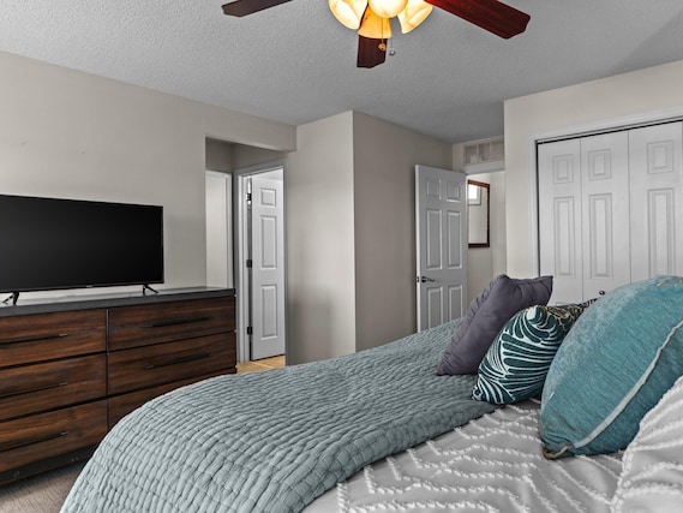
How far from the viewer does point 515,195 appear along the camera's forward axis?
3.99 m

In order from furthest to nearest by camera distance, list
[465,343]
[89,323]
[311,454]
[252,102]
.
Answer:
[252,102] → [89,323] → [465,343] → [311,454]

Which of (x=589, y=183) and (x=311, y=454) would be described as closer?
(x=311, y=454)

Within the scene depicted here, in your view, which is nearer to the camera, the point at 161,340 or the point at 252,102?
the point at 161,340

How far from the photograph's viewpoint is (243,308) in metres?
5.33

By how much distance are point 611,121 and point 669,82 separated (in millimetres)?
418

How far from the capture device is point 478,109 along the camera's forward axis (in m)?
4.21

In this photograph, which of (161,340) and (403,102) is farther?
(403,102)

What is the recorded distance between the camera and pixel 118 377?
9.43 ft

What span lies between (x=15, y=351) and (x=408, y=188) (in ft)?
11.7

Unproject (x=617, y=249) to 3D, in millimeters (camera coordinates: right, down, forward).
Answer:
(2092, -54, 3515)

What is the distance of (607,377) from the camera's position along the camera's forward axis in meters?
0.88

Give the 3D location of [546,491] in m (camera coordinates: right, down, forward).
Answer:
(0.35, 0.40, 0.79)

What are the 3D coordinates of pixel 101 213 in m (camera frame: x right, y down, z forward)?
(-1.54, -0.28, 3.08)

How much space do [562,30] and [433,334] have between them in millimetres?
1957

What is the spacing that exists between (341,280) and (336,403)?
10.2ft

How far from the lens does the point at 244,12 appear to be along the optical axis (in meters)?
1.90

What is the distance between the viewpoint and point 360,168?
4.34 metres

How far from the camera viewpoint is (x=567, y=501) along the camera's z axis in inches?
30.0

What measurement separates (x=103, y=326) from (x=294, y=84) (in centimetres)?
214

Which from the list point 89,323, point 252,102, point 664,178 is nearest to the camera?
point 89,323

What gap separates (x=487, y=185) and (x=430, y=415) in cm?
586

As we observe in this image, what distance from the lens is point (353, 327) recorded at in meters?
4.27
